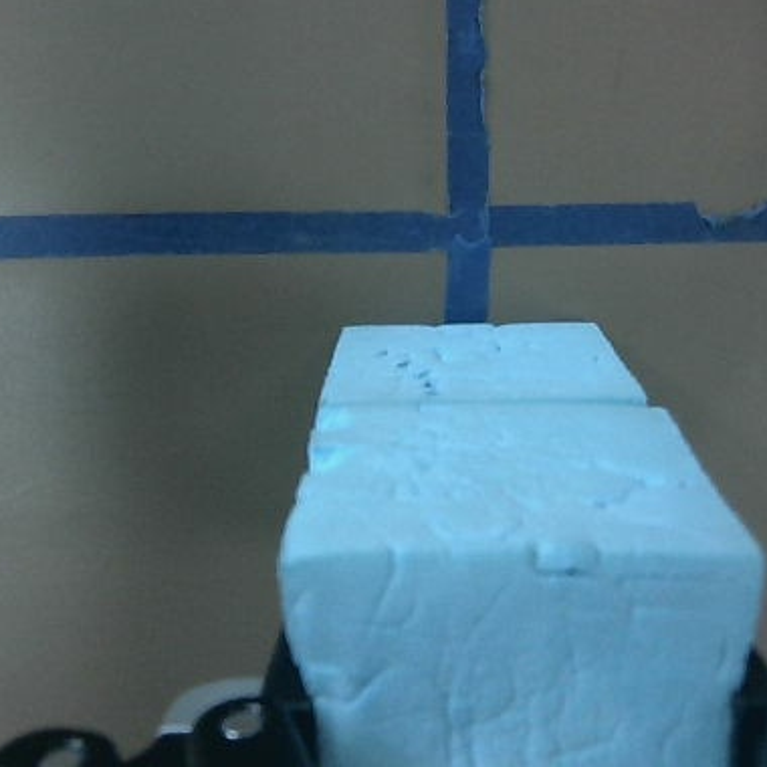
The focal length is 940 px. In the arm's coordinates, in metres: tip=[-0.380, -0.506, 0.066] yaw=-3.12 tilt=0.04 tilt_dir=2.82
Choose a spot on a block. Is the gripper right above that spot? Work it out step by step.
Block: at (521, 576)
Spot straight below the gripper: (497, 621)
Error right in the picture ≈ -0.001 m
Error up in the picture ≈ 0.026 m
Picture right, in the arm's axes = (cos(yaw), sin(yaw)) = (cos(-3.12), sin(-3.12)) = (-1.000, -0.022)
Picture up, in the arm's axes = (-sin(yaw), cos(yaw)) = (0.022, -1.000)
Move = error right × picture right + error up × picture up = -0.001 × (-1.000, -0.022) + 0.026 × (0.022, -1.000) = (0.002, -0.026) m
New position = tip + move = (-0.380, -0.506) + (0.002, -0.026) = (-0.378, -0.532) m
Distance to move = √(0.002² + (-0.026)²) = 0.026 m
Lined up (within 0.02 m)? 0.026 ≥ 0.02, so no
